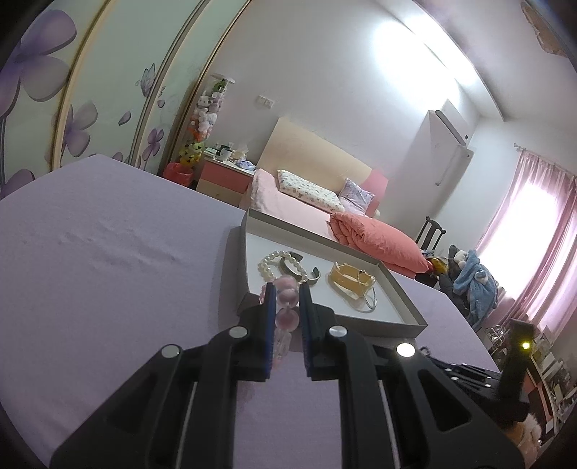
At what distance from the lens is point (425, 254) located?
2.22 m

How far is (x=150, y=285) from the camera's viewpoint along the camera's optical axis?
0.18 m

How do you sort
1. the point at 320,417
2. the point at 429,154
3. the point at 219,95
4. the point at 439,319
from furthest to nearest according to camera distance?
the point at 429,154, the point at 219,95, the point at 439,319, the point at 320,417

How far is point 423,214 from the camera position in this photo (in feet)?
8.83

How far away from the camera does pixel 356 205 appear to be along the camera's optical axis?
2.25m

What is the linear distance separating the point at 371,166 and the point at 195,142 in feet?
6.02

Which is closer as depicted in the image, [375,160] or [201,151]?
[201,151]

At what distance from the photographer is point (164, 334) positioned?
0.485 feet

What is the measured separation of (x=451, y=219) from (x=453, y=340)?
9.106ft

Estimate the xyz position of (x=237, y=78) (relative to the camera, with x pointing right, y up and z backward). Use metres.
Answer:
(-0.466, 1.453, -1.643)

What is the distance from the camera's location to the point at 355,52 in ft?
5.30

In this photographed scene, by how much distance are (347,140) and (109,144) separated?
6.813 feet

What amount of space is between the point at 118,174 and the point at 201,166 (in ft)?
5.42

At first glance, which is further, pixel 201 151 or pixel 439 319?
pixel 201 151

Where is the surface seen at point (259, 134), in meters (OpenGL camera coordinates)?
(-0.269, 0.963, -1.947)

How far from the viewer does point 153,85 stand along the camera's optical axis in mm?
902

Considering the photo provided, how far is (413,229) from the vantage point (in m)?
2.78

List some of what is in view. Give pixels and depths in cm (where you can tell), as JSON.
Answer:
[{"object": "pink bead bracelet", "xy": [287, 298]}, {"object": "grey tray", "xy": [397, 289], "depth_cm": 39.5}]
